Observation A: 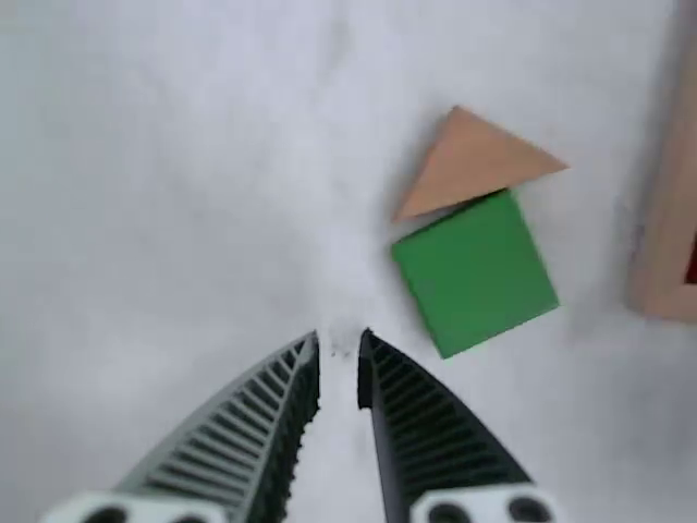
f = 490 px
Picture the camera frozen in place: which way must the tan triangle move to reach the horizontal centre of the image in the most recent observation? left
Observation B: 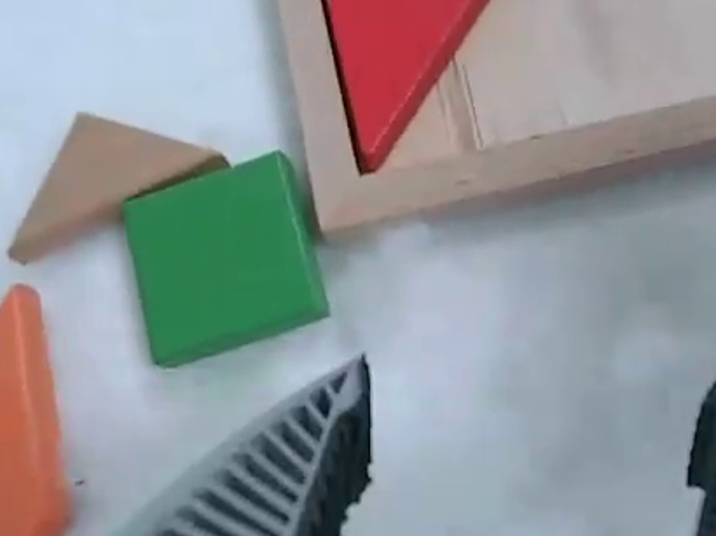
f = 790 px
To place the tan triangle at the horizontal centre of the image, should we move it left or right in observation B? right
